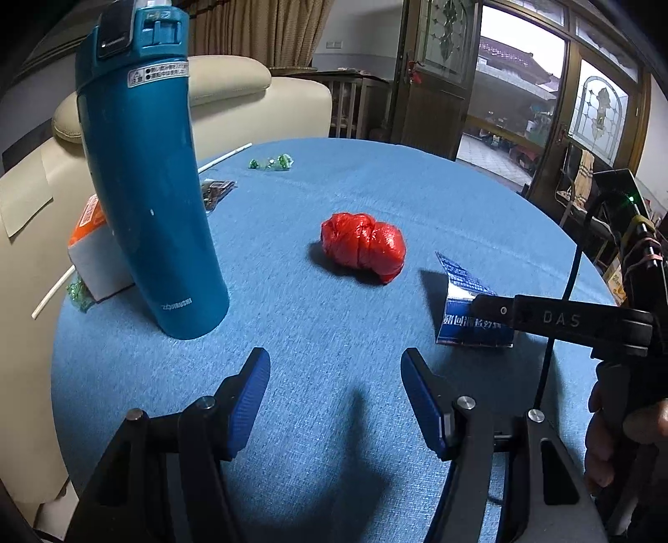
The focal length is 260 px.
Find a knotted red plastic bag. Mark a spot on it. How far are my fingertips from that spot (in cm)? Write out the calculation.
Where the fingertips would meet: pixel (333, 353), depth: about 13.1 cm
Knotted red plastic bag: pixel (358, 242), depth: about 19.4 cm
Ahead = object depth - fingertip depth = 19.4 - 13.1 = 6.3 cm
Right of the fingertips: about 1.9 cm
Down from the fingertips: about -6.9 cm
Total distance = sqrt(ahead^2 + right^2 + down^2) = sqrt(6.3^2 + 1.9^2 + (-6.9)^2) = 9.5 cm
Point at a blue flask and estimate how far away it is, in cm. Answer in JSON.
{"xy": [175, 257], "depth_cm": 12.4}
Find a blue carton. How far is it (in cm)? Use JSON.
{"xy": [460, 328], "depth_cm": 17.5}
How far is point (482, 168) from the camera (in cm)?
265.2
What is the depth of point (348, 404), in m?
0.14
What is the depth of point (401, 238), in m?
0.20
